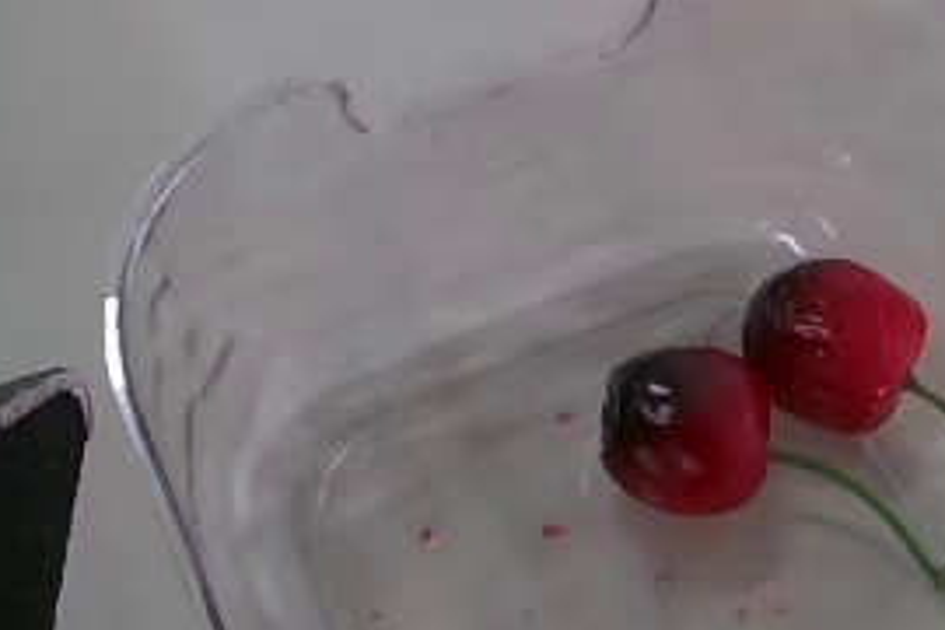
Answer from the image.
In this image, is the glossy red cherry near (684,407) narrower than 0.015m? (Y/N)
N
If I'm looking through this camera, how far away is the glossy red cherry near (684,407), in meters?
0.237
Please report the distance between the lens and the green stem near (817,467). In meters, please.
0.251
